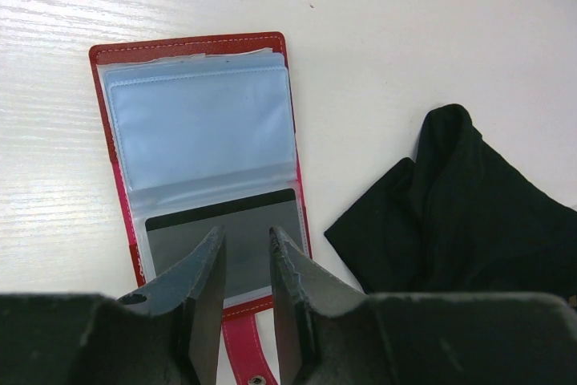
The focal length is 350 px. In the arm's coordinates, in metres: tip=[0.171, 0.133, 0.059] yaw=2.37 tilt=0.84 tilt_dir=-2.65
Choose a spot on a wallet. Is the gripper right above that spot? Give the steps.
Wallet: pixel (194, 91)
Spot straight below the gripper: (222, 217)
Offset right in the picture ≈ -0.015 m
Offset up in the picture ≈ 0.065 m
Picture right, in the arm's axes = (cos(yaw), sin(yaw)) = (cos(2.37), sin(2.37)) = (-0.717, 0.697)
Picture up, in the arm's axes = (-sin(yaw), cos(yaw)) = (-0.697, -0.717)
Move = offset right × picture right + offset up × picture up = -0.015 × (-0.717, 0.697) + 0.065 × (-0.697, -0.717) = (-0.035, -0.057) m
Goal = tip + move = (0.171, 0.133) + (-0.035, -0.057) = (0.136, 0.076) m
Length of the move = √((-0.035)² + (-0.057)²) = 0.067 m
Lined up (within 0.02 m)? 0.067 ≥ 0.02, so no
